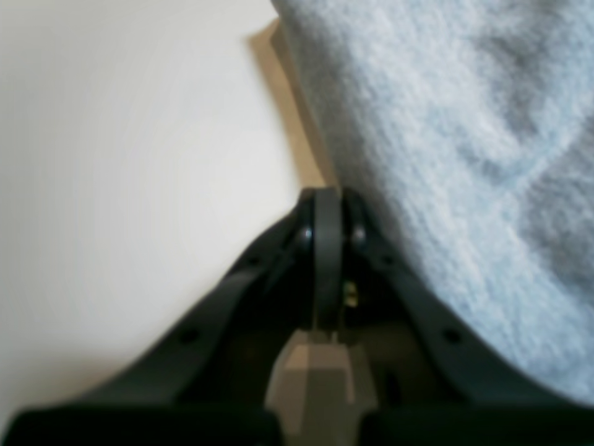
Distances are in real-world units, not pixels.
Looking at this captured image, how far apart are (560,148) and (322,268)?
114 mm

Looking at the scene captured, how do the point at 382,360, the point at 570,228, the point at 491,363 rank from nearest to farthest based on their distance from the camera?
1. the point at 491,363
2. the point at 382,360
3. the point at 570,228

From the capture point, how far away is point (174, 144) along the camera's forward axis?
14.0 centimetres

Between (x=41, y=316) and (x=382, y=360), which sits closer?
(x=382, y=360)

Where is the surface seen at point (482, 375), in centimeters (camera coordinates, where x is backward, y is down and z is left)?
(-5.3, 2.6, -3.1)

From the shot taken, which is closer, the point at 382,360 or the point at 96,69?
the point at 382,360

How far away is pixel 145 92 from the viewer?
0.141 meters

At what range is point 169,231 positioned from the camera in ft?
0.466

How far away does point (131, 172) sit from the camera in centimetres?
14.2

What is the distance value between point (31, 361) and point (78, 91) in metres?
0.115

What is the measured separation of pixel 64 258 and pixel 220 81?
99 millimetres

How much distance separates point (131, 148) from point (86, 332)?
3.10 inches

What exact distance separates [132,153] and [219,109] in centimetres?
4.0

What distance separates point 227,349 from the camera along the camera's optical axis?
2.63 inches

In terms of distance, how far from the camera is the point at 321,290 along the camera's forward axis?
0.098 meters

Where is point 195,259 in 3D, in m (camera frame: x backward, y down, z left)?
(-0.140, 0.015, 0.041)

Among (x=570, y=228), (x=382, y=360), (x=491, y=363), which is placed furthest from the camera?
(x=570, y=228)

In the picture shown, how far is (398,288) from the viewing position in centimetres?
7.4

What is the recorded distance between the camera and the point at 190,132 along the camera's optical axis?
0.139 m

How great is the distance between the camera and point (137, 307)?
143 millimetres

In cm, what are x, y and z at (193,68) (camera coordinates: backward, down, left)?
(-13.8, -6.1, 4.1)

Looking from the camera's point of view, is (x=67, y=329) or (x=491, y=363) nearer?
(x=491, y=363)

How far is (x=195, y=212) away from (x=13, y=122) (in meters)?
0.089
